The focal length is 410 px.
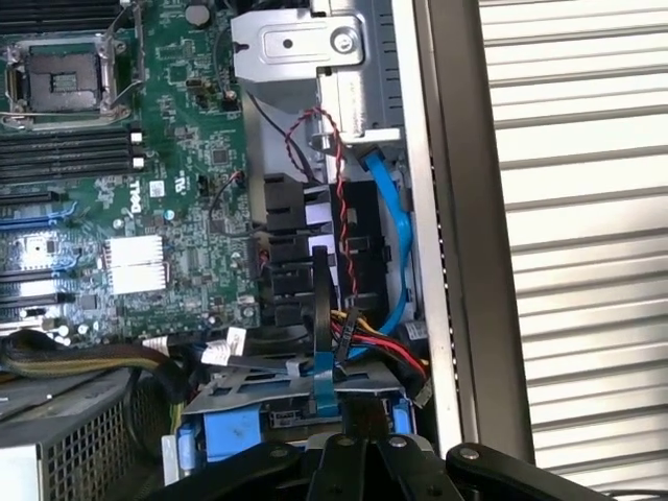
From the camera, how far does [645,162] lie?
1.302 feet

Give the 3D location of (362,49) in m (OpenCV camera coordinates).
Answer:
(0.019, -0.137, 0.272)

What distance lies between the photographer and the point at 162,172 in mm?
342

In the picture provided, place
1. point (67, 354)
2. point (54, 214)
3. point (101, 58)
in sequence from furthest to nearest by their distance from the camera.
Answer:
point (101, 58) > point (54, 214) > point (67, 354)

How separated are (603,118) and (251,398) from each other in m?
0.412

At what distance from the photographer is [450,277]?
195mm

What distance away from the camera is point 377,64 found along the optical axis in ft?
0.891

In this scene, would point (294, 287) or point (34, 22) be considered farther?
point (34, 22)

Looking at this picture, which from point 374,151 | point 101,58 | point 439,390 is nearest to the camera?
point 439,390

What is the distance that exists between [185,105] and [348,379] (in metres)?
0.263

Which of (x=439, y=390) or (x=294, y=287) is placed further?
(x=294, y=287)

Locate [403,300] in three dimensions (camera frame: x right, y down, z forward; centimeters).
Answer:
(3.9, 2.5, 23.0)

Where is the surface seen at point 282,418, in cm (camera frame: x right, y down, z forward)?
(-2.6, 8.2, 20.6)

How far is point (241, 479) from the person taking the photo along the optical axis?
0.090 meters

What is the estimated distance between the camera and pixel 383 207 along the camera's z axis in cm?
26.9

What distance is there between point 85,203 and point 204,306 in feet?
0.427

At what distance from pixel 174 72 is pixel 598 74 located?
397 mm

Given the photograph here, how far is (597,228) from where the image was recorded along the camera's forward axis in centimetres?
39.1

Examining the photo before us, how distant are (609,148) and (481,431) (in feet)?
1.114

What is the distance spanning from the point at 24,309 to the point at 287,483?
32.9 cm

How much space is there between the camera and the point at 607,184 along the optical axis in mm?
394

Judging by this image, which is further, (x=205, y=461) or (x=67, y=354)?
(x=67, y=354)

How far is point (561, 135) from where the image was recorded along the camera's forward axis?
1.287 feet
